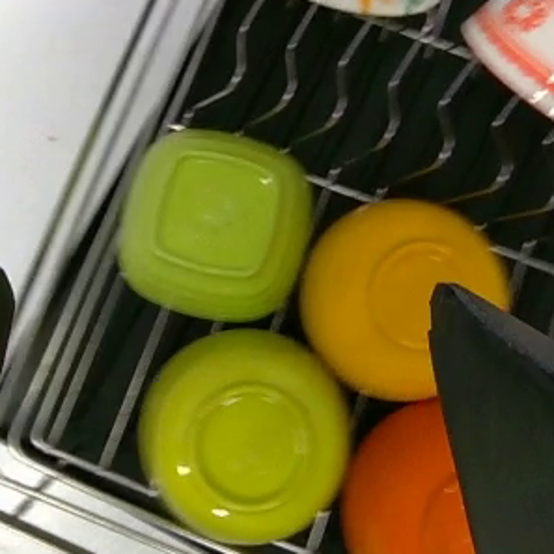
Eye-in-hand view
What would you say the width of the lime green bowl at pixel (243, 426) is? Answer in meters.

0.106 meters

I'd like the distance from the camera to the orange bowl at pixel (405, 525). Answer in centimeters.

34.8 centimeters

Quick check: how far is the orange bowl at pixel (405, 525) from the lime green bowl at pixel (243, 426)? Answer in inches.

3.6 inches

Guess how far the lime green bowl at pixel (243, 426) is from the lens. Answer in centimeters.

35.3 centimeters

